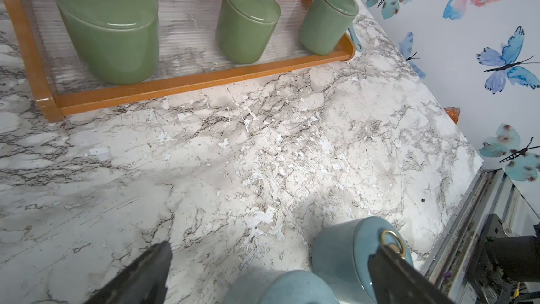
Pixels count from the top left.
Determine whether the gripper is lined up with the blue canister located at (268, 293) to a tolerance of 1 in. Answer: no
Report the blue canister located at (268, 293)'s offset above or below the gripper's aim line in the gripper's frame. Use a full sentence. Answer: The up/down move of the end effector in its own frame that lines it up with the blue canister located at (268, 293) is 2.5 in down.
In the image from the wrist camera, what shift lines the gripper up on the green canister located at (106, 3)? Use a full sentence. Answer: Lining the jaws up with the green canister located at (106, 3) requires a translation of 5.1 in to the left and 3.8 in up.
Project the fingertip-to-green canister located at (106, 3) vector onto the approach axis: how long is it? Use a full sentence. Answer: The gripper's remaining advance to be level with the green canister located at (106, 3) is 5.2 in.
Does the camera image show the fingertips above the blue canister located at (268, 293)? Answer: Yes.
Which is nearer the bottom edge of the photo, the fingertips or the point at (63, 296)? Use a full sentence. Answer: The point at (63, 296) is closer to the bottom edge than the fingertips.
